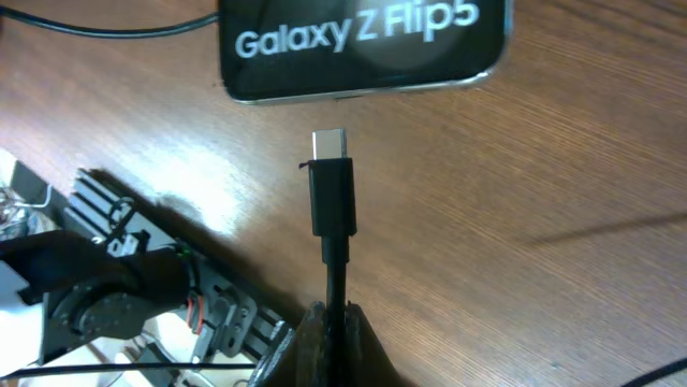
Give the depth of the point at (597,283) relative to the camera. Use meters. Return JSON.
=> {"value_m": 0.253}
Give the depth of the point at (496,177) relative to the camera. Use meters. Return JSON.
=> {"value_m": 0.278}
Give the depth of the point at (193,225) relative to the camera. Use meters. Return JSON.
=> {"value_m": 0.391}
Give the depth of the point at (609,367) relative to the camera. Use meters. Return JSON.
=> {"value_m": 0.251}
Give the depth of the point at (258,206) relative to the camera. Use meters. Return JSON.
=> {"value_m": 0.359}
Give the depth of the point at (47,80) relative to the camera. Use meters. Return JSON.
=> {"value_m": 0.483}
